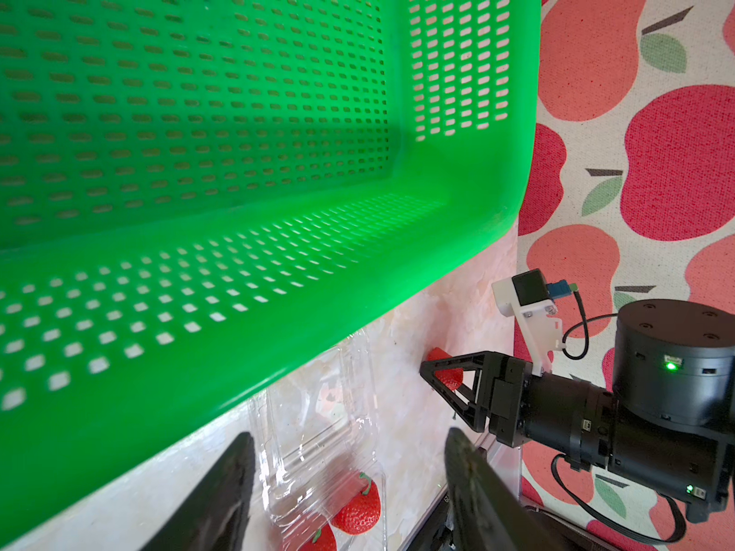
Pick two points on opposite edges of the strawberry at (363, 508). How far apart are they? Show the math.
True size ~ 2.7 cm
Opposite edges: (350, 500), (379, 518)
Size in the image = sqrt((379 - 350)**2 + (518 - 500)**2) = 34 px
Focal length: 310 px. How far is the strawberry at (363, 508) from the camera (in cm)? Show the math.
Depth = focal length * true size / size in the image = 310 * 2.7 / 34 = 24.6 cm
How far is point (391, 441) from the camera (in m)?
0.308
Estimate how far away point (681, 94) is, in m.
0.402
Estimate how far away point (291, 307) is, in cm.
10.1
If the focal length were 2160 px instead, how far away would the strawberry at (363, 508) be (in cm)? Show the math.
Depth = focal length * true size / size in the image = 2160 * 2.7 / 34 = 171.5 cm
